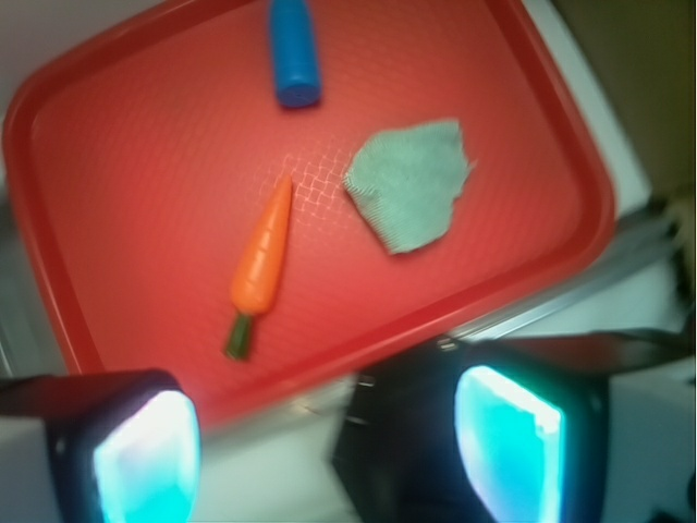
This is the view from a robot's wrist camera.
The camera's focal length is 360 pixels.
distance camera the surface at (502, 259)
Somewhere near 10.0 inches.
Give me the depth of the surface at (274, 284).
Around 9.4 inches.
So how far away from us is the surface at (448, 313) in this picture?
The camera is 9.4 inches from the surface at (448, 313).
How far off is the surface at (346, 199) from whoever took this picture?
Somewhere near 10.1 inches.
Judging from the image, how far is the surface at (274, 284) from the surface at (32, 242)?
Roughly 7.3 inches.
